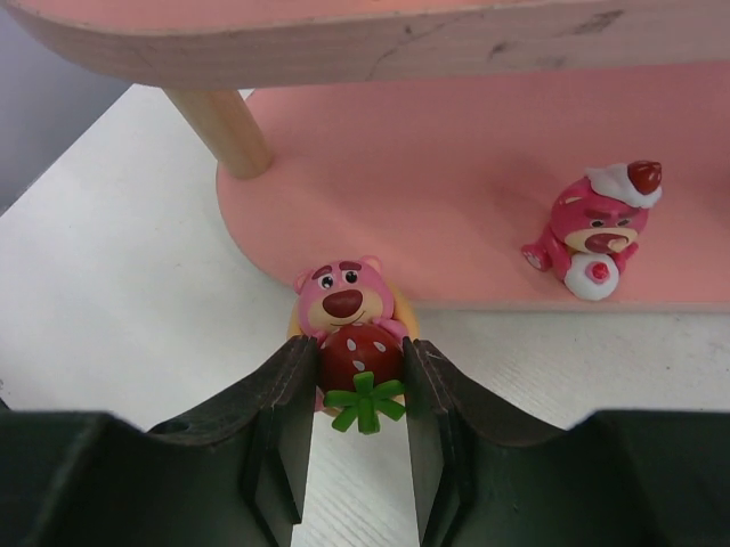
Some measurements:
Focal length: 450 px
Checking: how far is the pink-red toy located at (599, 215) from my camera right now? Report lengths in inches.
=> The pink-red toy located at (599, 215) sits about 6.9 in away.
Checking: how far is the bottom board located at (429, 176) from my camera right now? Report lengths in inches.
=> The bottom board located at (429, 176) sits about 9.8 in away.
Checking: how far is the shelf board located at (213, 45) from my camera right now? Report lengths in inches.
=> The shelf board located at (213, 45) sits about 3.2 in away.
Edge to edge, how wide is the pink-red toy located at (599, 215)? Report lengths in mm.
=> It measures about 37 mm.
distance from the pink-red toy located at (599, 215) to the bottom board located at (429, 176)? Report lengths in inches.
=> Just about 3.9 in.
